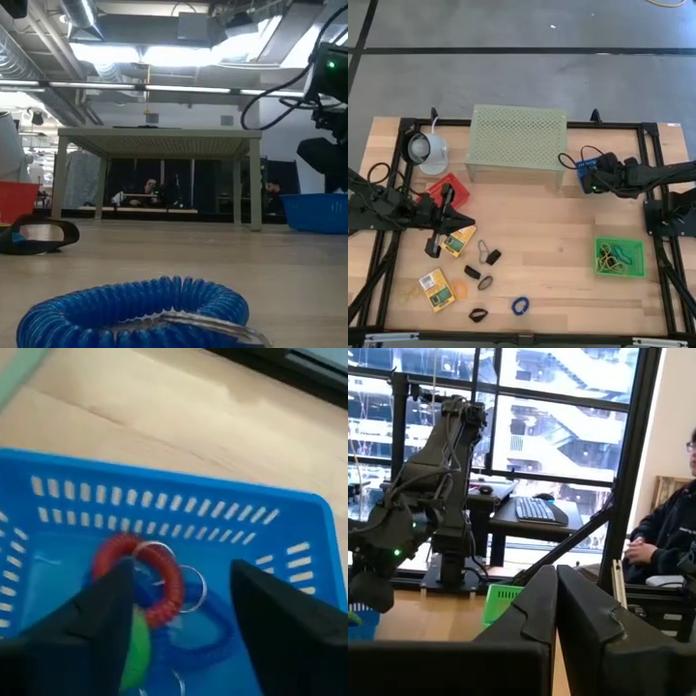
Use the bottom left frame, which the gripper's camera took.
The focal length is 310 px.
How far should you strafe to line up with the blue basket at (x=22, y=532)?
7.6cm to the left, more or less.
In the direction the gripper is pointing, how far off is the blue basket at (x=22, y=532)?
4.5cm.
